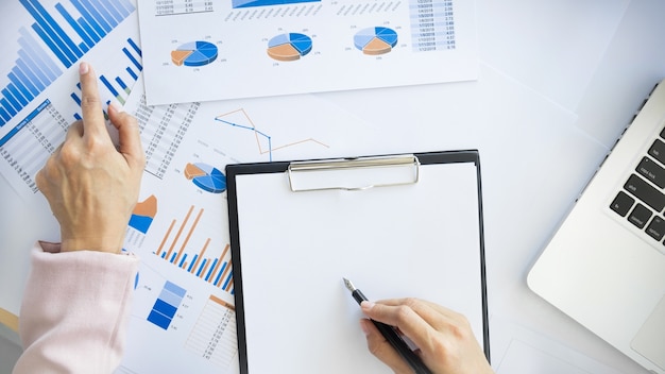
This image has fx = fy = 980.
The real-world length of the metal clip on clipboard comes to approximately 4.5 inches.
The metal clip on clipboard is at a depth of 33.9 inches.
